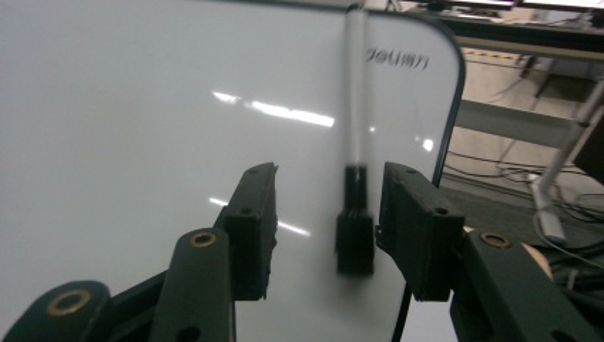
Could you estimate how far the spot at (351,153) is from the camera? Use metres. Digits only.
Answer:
0.144
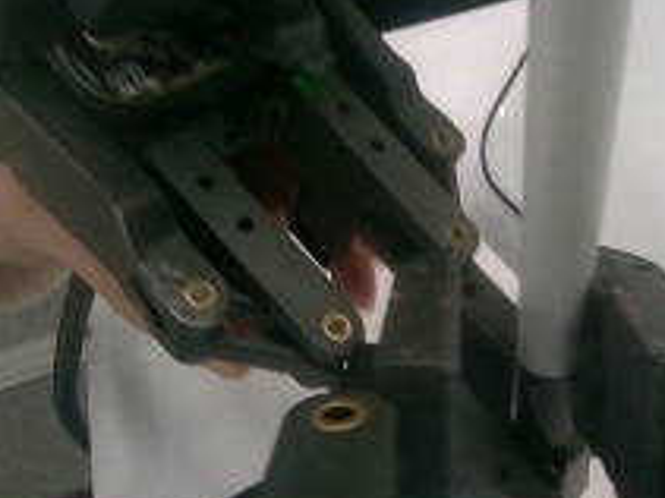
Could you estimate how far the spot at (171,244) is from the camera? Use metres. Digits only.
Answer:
0.127
